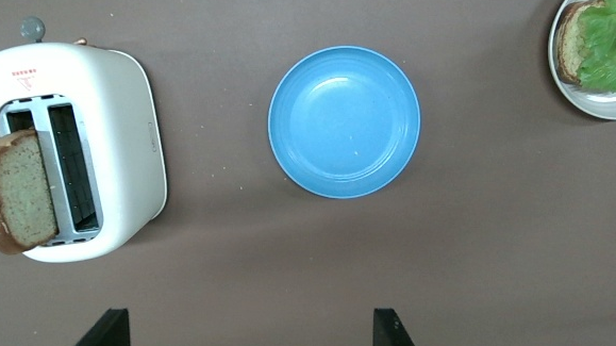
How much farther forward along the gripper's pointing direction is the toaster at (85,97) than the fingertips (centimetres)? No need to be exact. Approximately 24 cm
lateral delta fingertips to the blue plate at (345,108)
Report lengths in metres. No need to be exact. 0.10 m right
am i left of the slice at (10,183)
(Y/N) N
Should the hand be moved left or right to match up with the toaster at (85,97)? Left
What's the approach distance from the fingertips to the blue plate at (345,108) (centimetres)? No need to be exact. Approximately 40 cm
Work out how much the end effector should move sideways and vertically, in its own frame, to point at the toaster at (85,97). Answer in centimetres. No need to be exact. 18 cm left / 10 cm up
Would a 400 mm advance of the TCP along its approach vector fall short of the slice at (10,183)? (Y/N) N
